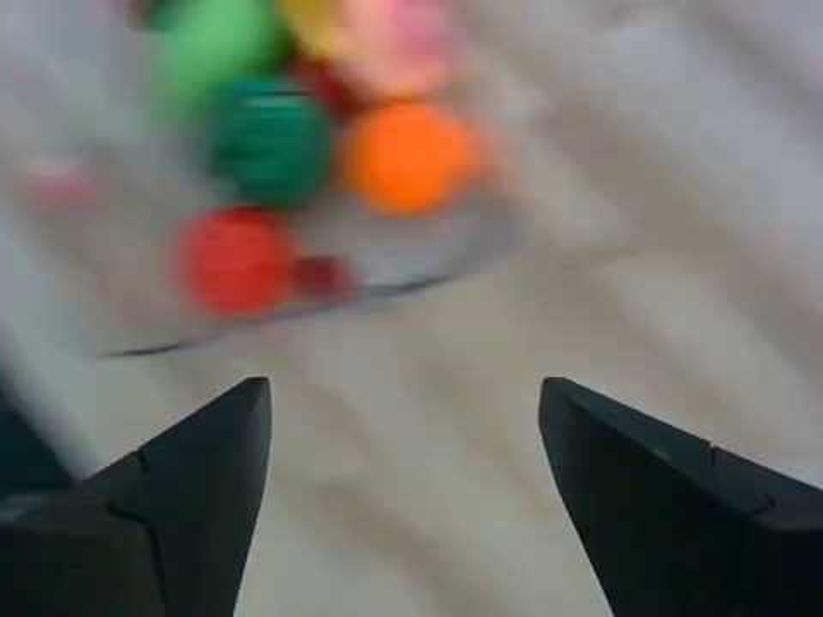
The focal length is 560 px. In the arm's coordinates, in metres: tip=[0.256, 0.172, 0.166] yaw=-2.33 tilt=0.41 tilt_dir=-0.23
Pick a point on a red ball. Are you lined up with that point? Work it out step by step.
Red ball: pixel (235, 249)
Where the gripper would land: (465, 340)
Gap right in the image ≈ -0.101 m
Gap up in the image ≈ 0.044 m
Image right, in the arm's axes = (cos(yaw), sin(yaw)) = (cos(-2.33), sin(-2.33)) = (-0.688, -0.725)
Image up, in the arm's axes = (-sin(yaw), cos(yaw)) = (0.725, -0.688)
Move = gap right × image right + gap up × image up = -0.101 × (-0.688, -0.725) + 0.044 × (0.725, -0.688) = (0.101, 0.043) m
Goal = tip + move = (0.256, 0.172) + (0.101, 0.043) = (0.357, 0.215) m
Distance to move = √(0.101² + 0.043²) = 0.110 m
Lined up (within 0.02 m)? 0.110 ≥ 0.02, so no
